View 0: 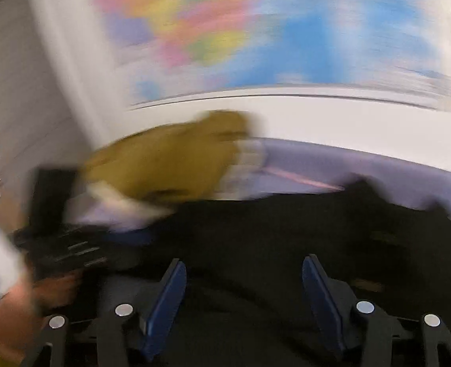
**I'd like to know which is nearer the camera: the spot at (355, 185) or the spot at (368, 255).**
The spot at (368, 255)

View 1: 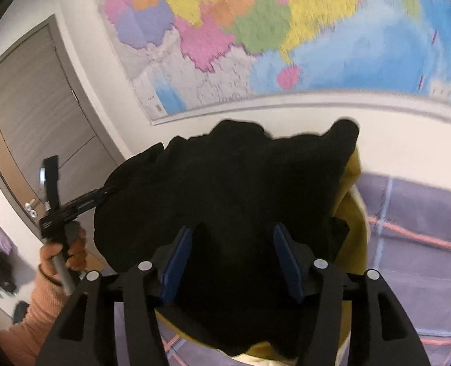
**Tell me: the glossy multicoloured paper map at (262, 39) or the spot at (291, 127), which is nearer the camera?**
The glossy multicoloured paper map at (262, 39)

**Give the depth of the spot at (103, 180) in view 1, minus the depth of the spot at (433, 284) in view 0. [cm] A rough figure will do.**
98 cm

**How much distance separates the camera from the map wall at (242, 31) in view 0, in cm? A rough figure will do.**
38 cm

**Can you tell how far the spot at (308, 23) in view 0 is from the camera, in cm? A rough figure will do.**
30 cm

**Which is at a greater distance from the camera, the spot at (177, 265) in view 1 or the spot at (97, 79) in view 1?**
The spot at (97, 79) in view 1

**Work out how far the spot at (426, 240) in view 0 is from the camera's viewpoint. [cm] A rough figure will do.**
21 cm

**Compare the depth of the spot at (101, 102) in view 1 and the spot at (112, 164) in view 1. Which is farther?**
The spot at (112, 164) in view 1

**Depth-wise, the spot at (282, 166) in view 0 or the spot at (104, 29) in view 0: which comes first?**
The spot at (282, 166) in view 0

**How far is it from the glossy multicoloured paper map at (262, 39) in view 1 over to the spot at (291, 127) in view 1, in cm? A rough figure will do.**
13 cm

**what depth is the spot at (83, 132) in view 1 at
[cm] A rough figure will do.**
98 cm

